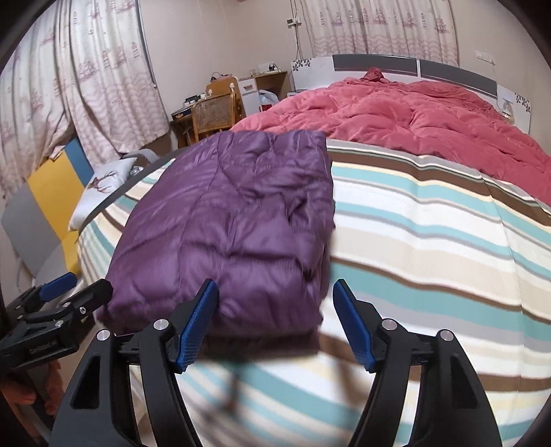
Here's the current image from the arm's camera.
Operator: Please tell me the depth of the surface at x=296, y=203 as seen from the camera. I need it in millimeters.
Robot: 162 mm
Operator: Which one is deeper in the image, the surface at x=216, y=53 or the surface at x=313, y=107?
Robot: the surface at x=216, y=53
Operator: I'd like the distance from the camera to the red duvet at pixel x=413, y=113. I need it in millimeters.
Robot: 570 mm
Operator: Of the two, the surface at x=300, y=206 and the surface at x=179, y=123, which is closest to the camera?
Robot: the surface at x=300, y=206
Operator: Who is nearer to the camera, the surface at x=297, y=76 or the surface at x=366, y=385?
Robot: the surface at x=366, y=385
